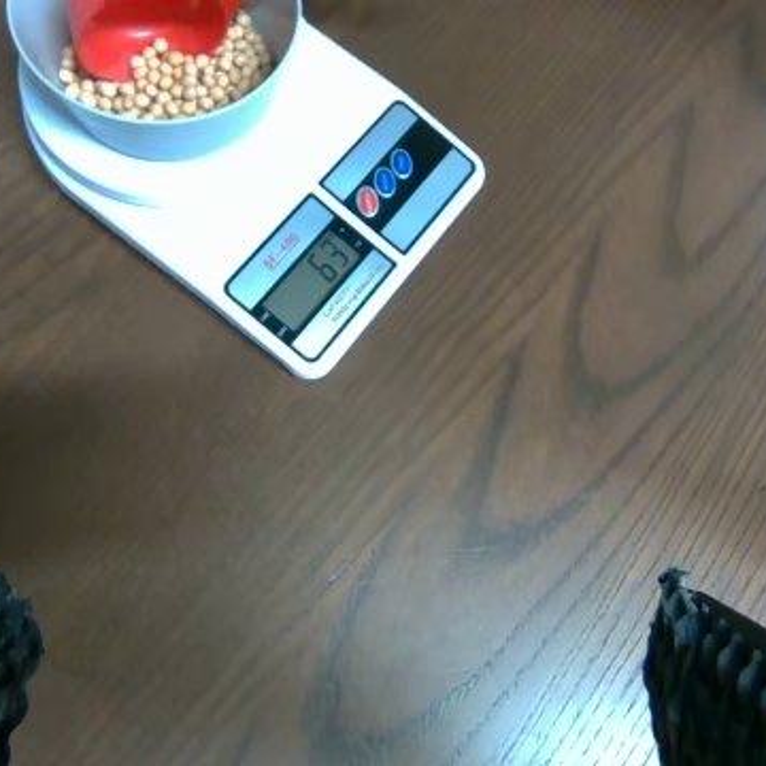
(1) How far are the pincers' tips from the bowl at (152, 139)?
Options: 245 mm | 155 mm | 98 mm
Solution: 245 mm
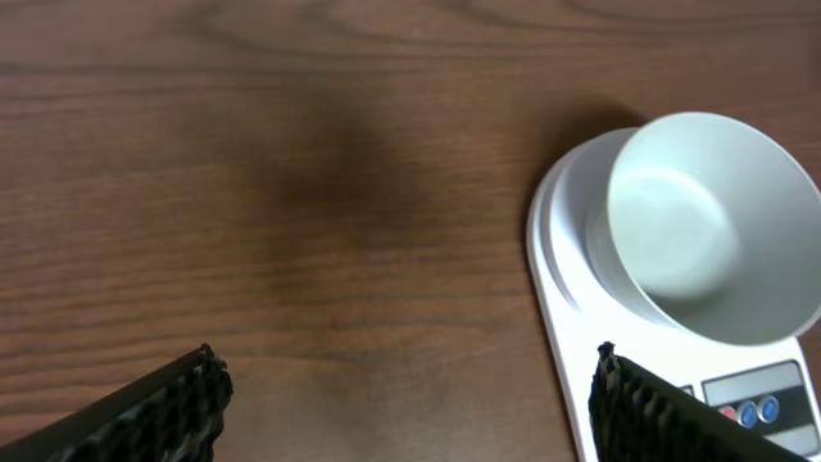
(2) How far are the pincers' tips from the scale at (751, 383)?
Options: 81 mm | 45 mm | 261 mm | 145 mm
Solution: 261 mm
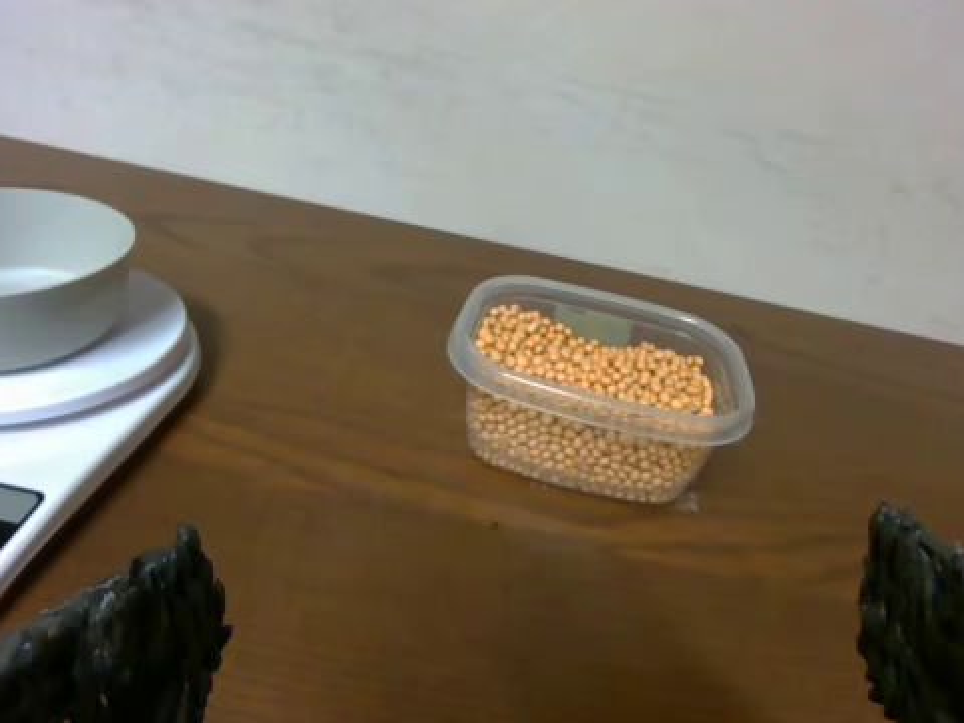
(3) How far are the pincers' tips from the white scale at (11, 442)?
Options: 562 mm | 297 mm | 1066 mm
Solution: 297 mm
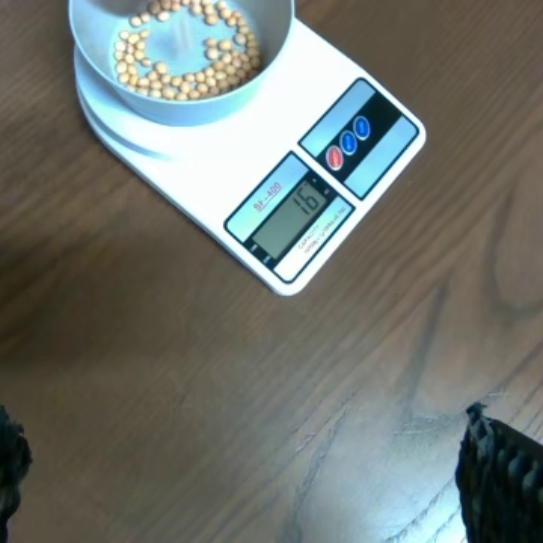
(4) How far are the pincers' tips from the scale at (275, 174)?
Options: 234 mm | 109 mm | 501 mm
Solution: 234 mm
